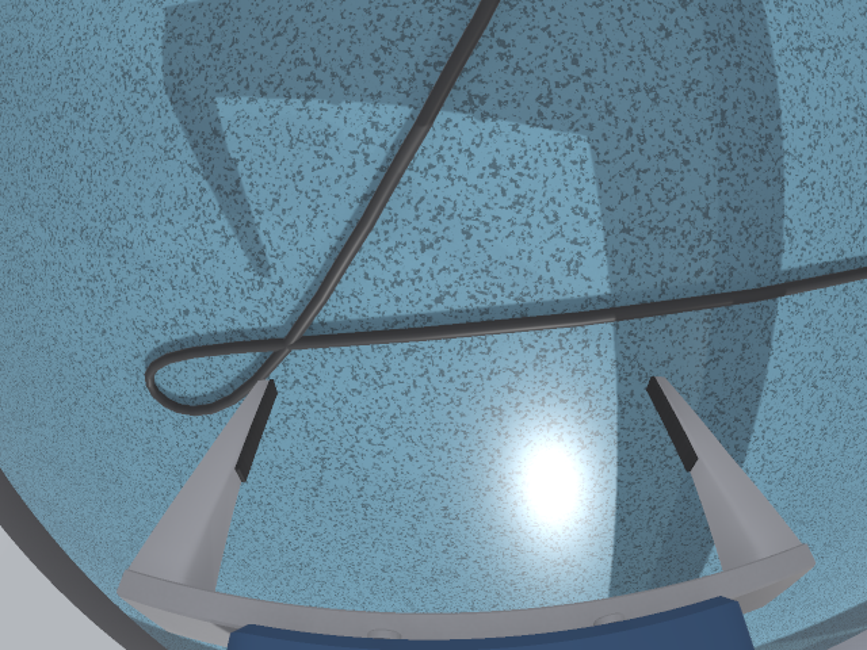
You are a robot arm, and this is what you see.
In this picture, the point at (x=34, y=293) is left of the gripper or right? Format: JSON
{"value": "left"}
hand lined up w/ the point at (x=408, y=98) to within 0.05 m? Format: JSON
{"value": false}
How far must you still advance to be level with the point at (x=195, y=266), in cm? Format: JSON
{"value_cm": 3.1}
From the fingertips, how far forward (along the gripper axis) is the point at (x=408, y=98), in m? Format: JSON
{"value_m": 0.029}
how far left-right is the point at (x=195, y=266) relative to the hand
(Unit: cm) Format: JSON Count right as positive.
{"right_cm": -8.9}
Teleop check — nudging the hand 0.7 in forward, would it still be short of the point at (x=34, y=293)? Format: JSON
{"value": true}
